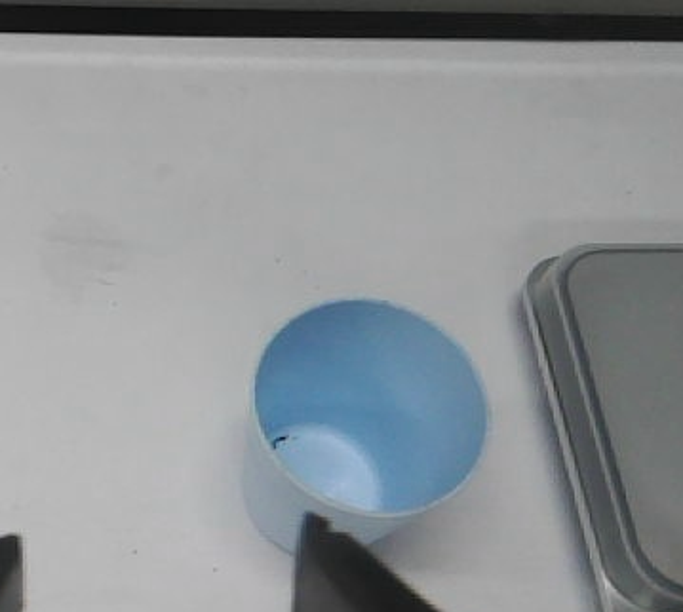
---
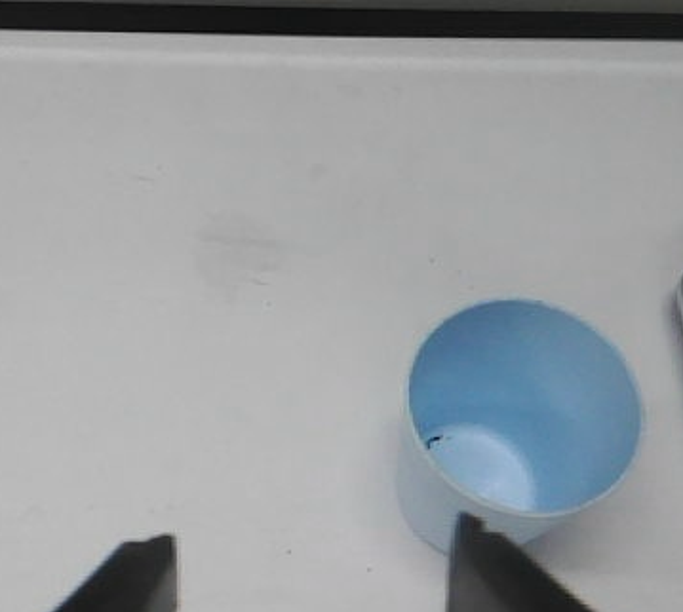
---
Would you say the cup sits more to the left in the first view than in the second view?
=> yes
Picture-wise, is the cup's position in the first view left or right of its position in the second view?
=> left
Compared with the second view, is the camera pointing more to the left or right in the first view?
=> right
